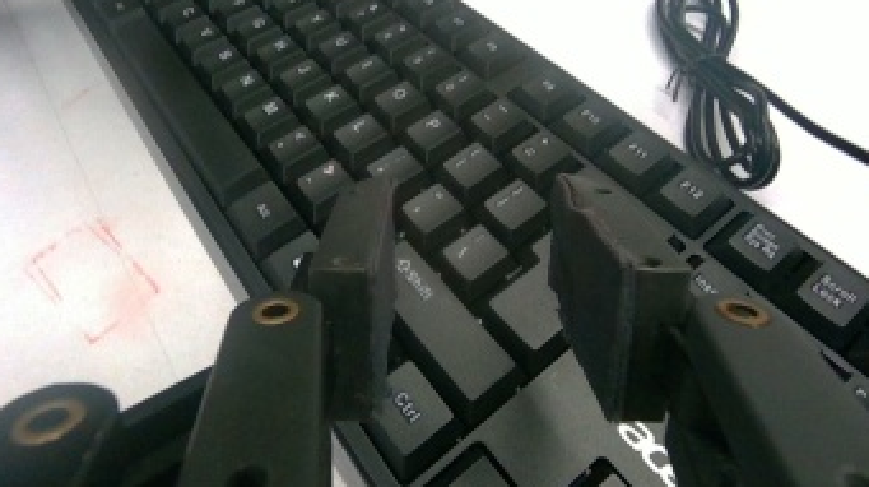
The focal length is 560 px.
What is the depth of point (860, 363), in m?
0.127
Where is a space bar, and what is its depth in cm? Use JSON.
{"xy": [225, 161], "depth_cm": 17.5}
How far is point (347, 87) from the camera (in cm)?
19.6
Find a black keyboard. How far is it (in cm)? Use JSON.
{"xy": [319, 75], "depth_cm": 19.6}
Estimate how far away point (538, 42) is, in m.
0.236
